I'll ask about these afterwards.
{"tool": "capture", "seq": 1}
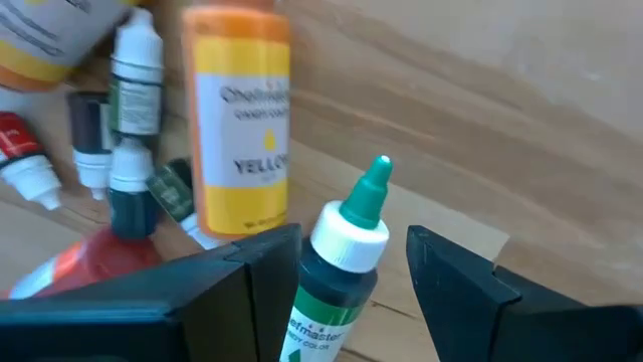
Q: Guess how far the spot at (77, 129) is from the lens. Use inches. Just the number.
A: 5.4
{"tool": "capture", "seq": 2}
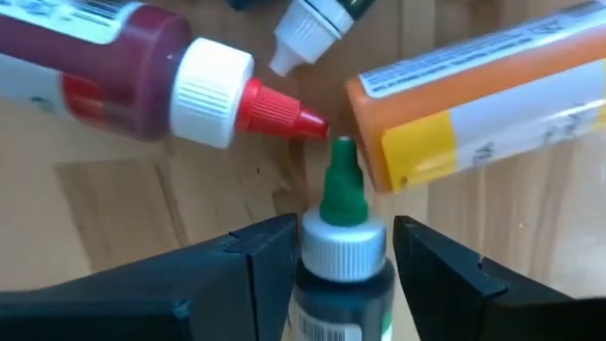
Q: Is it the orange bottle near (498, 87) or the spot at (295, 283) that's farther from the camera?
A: spot at (295, 283)
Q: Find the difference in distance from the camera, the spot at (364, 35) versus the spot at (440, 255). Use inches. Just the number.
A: 1.2
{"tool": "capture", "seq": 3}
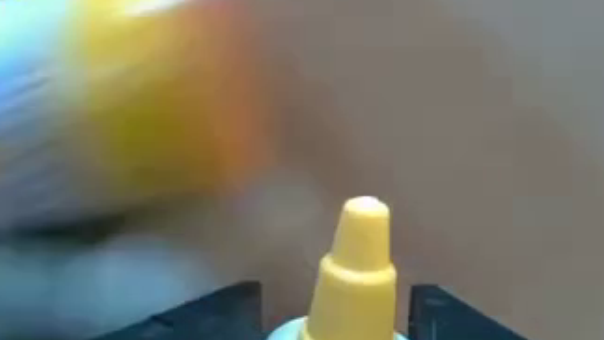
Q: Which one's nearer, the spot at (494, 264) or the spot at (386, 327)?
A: spot at (386, 327)
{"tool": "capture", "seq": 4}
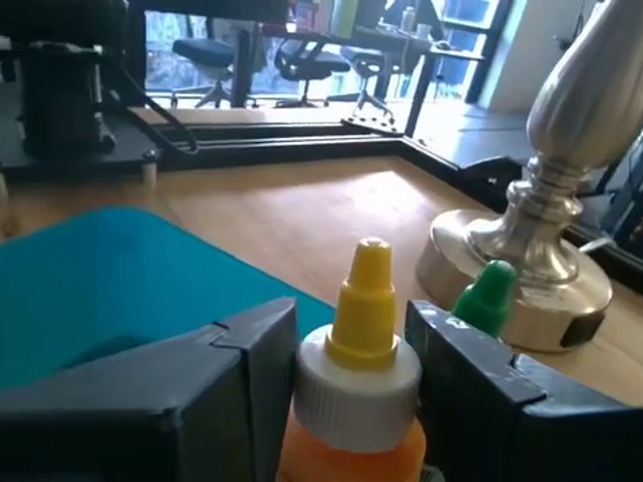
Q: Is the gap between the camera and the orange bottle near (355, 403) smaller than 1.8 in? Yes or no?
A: No
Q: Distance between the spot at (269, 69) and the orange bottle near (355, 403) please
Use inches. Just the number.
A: 133.2
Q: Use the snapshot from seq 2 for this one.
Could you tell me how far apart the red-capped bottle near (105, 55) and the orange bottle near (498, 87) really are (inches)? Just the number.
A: 3.7
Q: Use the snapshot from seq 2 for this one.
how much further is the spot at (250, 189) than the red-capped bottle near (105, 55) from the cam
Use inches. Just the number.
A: 1.7
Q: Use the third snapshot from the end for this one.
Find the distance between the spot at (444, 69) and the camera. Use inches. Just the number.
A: 3.3
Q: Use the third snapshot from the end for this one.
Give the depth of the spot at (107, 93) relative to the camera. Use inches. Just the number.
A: 3.2
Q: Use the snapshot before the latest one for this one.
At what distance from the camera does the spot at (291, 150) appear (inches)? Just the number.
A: 4.7
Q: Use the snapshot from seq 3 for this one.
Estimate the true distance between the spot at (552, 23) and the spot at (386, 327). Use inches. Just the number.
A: 2.6
